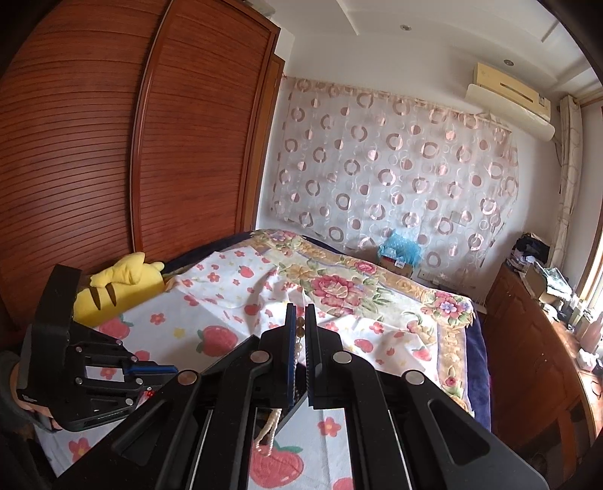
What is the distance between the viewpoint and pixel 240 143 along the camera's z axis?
3.862ft

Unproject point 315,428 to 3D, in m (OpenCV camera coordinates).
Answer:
(0.022, 0.259, 0.274)

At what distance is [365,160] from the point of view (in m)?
1.847

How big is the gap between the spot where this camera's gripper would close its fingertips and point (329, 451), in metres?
0.270

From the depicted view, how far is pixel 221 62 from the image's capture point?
0.778 metres

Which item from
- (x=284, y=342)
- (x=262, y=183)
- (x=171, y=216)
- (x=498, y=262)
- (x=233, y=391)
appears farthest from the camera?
(x=262, y=183)

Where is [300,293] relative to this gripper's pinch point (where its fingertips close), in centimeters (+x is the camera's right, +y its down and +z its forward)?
(-0.2, 13.7, 88.1)

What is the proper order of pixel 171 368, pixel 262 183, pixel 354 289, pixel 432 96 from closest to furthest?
pixel 171 368
pixel 354 289
pixel 432 96
pixel 262 183

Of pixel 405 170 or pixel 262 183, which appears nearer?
pixel 405 170

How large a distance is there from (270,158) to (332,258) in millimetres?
1388

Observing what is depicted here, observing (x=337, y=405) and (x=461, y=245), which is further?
(x=461, y=245)

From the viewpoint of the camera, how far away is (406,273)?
1.722 m

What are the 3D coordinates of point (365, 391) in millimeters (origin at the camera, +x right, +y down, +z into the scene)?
(20, 44, 62)

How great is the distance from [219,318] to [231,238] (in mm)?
922

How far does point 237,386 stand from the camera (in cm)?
6.4

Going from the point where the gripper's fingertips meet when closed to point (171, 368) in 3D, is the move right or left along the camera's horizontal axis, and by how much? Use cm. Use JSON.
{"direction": "left", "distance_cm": 13.5}

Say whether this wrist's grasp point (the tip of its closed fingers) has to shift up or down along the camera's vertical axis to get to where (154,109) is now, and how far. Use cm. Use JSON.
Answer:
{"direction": "up", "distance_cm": 59.7}

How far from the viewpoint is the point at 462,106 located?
1295 millimetres

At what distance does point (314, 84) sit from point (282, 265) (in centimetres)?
178.3

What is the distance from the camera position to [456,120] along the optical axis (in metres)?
1.360

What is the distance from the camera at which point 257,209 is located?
8.165 ft

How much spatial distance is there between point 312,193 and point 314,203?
0.096 m

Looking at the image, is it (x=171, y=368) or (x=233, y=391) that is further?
(x=171, y=368)

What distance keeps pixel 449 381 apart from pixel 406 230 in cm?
148.0

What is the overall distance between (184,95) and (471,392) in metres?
1.682

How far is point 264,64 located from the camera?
3.274 ft

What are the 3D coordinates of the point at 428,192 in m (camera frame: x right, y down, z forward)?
(1.078, -0.522, 1.697)
